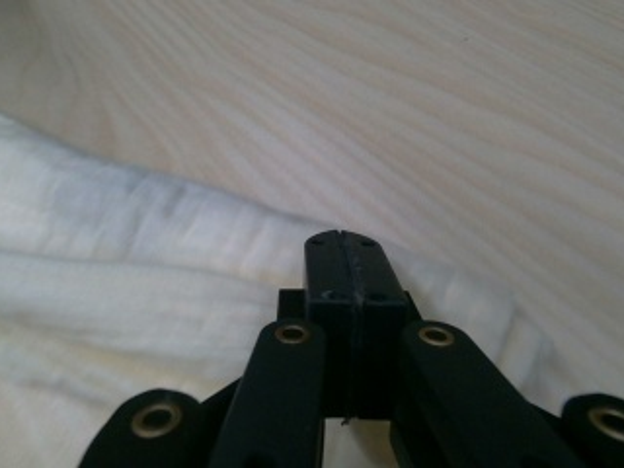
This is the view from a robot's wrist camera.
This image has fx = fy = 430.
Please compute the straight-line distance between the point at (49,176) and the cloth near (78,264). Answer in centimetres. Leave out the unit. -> 4.3
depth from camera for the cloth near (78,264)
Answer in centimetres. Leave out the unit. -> 10.5
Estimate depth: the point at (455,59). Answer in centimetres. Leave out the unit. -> 17.0
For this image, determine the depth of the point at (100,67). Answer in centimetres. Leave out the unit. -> 17.8
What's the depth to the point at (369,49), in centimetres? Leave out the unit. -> 17.5
